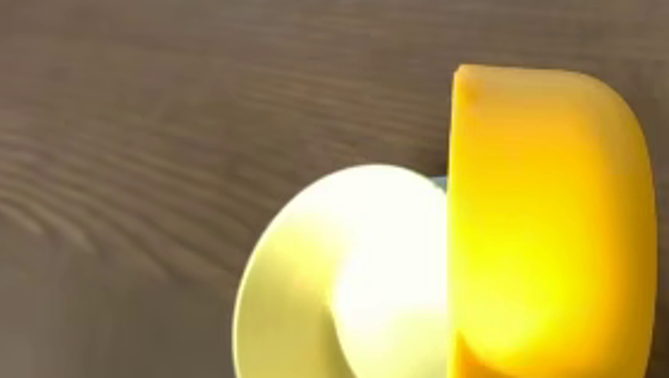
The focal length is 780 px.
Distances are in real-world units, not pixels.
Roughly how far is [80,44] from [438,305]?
0.400 metres

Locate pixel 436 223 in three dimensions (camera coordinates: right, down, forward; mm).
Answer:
(42, 14, 314)

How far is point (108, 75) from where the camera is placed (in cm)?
57.7

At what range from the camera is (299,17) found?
478mm

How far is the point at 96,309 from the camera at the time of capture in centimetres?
51.2

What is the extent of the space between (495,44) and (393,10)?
72 mm

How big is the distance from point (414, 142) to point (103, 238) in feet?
0.775

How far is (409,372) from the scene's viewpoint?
31.7 cm

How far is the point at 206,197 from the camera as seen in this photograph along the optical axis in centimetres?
48.2

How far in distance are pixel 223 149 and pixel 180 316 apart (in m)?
0.103

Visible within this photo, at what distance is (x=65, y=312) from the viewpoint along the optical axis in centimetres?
53.1

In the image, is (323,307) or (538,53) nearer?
(323,307)

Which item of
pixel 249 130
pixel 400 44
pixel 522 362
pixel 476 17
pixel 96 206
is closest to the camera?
pixel 522 362

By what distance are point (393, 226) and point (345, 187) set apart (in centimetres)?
2.8

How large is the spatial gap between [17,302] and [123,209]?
0.367ft

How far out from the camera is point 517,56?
380 millimetres

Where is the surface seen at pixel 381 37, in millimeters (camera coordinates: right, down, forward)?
(28, -83, 436)

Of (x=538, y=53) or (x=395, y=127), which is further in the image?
(x=395, y=127)

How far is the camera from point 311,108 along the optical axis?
1.483 ft

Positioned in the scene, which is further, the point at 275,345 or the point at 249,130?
the point at 249,130

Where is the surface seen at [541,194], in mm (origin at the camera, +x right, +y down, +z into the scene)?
(28, 1, 102)

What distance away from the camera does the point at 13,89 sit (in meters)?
0.647

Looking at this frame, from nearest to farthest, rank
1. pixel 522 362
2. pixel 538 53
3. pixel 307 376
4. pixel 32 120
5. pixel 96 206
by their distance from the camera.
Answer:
1. pixel 522 362
2. pixel 307 376
3. pixel 538 53
4. pixel 96 206
5. pixel 32 120
